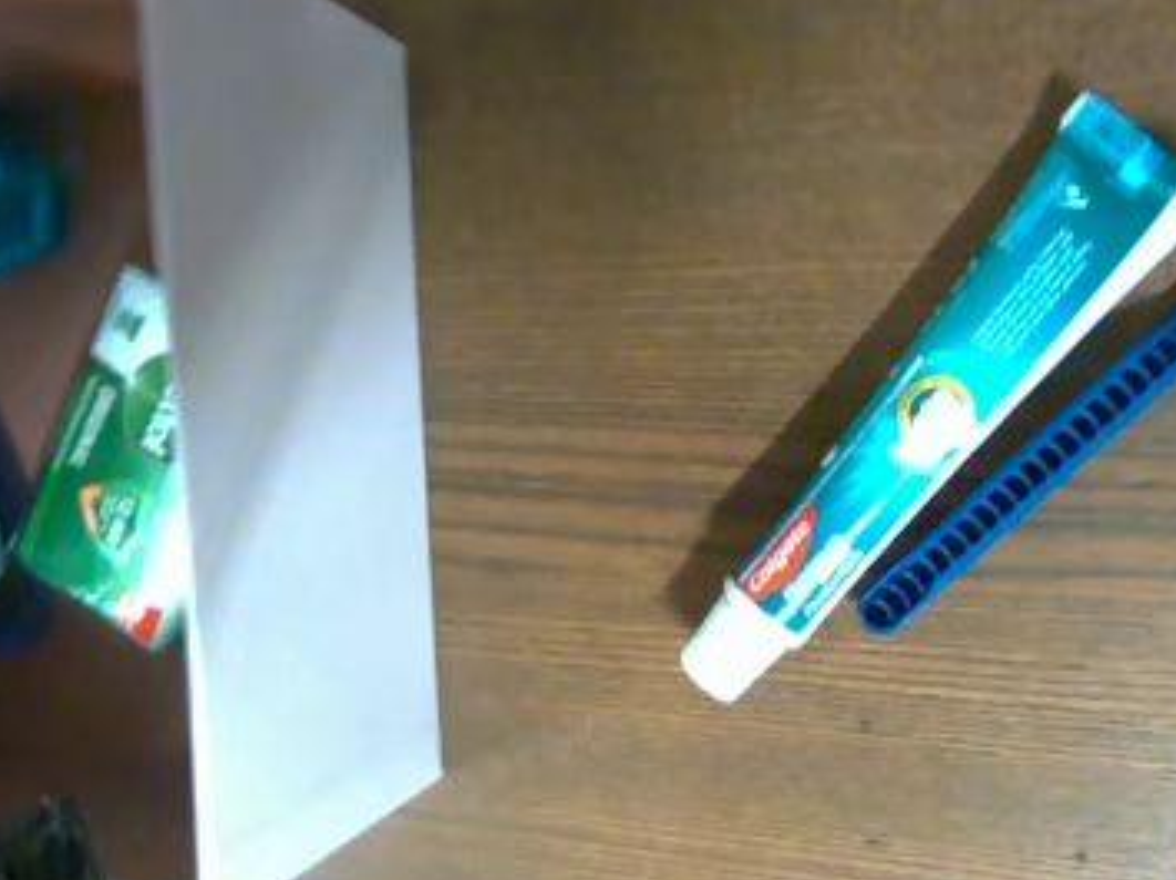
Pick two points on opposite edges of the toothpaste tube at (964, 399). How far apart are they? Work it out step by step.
Physical size ≈ 12.9 cm
Endpoints: (783, 652), (1152, 140)
Size in the image = sqrt((1152 - 783)^2 + (652 - 140)^2) = 631 px
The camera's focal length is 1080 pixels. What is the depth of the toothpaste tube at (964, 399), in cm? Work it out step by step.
Distance from the camera = focal length * physical size / size in the image = 1080 * 12.9 / 631 = 22.1 cm
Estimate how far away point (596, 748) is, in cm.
26.9
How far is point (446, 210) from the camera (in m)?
0.28
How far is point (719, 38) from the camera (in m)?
0.25
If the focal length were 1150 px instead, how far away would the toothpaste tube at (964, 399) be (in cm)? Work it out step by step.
Distance from the camera = focal length * physical size / size in the image = 1150 * 12.9 / 631 = 23.5 cm
